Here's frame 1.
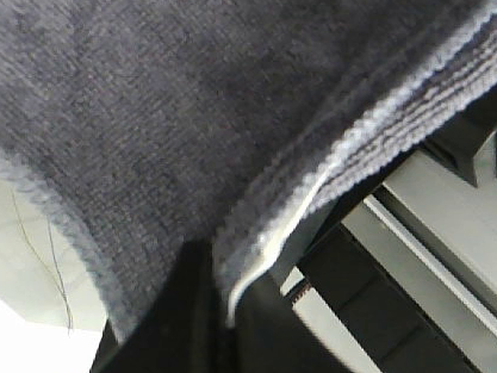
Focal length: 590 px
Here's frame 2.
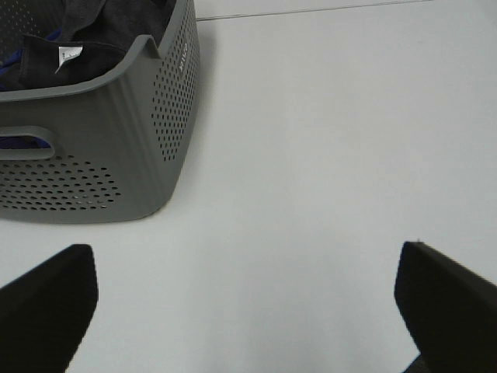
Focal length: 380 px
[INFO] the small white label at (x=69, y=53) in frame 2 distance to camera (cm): 43.5
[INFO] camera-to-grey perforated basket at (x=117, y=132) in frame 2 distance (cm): 31.6
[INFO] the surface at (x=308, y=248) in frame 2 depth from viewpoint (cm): 39.3
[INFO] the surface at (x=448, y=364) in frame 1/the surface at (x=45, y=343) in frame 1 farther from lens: surface at (x=45, y=343) in frame 1
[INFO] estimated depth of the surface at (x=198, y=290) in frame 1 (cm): 9.7
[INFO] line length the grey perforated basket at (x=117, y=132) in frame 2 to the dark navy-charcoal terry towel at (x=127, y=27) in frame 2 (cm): 24.9
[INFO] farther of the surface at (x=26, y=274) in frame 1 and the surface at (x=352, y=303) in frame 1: surface at (x=26, y=274) in frame 1
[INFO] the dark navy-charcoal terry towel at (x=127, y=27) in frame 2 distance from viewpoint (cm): 50.4
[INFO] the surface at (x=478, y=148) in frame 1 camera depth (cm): 23.0
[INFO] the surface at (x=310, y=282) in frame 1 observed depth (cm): 36.1
